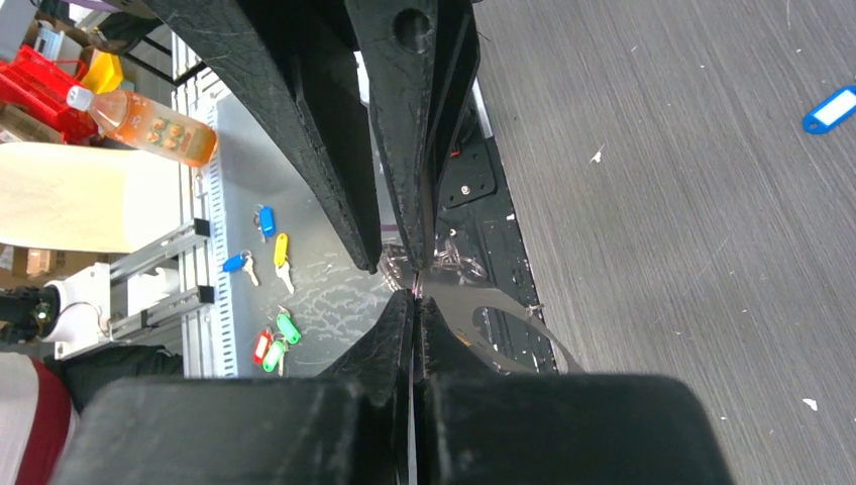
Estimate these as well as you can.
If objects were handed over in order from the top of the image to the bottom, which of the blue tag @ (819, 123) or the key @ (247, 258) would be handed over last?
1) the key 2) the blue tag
1

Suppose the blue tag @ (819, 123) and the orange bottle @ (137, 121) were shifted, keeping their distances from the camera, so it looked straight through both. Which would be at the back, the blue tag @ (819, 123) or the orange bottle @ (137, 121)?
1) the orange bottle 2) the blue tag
1

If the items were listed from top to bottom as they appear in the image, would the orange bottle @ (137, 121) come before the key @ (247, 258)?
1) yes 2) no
1

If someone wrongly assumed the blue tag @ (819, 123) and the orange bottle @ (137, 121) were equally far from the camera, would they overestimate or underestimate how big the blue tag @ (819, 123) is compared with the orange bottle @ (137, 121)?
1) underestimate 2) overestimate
2

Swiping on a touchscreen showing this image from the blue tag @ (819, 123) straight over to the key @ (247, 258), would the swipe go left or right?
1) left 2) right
1

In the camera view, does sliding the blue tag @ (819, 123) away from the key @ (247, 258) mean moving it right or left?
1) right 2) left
1

